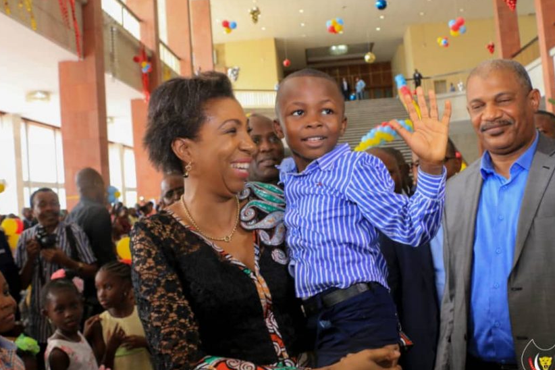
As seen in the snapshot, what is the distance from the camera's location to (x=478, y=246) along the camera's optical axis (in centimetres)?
237

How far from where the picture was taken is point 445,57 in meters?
27.7

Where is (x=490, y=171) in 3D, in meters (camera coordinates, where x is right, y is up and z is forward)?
(0.83, 0.05, 2.45)

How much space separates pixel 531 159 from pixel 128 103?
52.3 ft

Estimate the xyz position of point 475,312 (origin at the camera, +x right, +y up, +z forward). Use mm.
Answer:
(731, -472, 2329)

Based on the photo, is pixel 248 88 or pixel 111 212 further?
pixel 248 88

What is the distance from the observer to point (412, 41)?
27784 mm

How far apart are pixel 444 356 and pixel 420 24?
27.3 meters

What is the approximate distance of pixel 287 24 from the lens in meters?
26.4

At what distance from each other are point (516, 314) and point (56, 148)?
66.6ft

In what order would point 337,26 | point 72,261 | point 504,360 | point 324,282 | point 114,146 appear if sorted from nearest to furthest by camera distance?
point 324,282, point 504,360, point 72,261, point 337,26, point 114,146

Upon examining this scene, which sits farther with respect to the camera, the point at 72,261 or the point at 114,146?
the point at 114,146

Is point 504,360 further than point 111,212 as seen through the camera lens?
No

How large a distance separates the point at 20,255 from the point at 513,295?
341cm

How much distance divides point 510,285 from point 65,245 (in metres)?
3.33

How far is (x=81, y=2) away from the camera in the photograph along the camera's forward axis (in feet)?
38.3

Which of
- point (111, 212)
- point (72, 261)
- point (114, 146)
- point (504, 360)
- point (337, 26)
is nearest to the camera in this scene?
point (504, 360)

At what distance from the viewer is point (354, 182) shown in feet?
6.00

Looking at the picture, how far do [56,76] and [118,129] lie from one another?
28.6 feet

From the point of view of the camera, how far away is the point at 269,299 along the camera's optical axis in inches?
64.4

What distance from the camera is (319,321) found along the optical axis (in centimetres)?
176

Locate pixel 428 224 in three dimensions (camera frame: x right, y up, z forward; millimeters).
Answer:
(408, -107, 1703)

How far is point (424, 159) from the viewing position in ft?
5.59
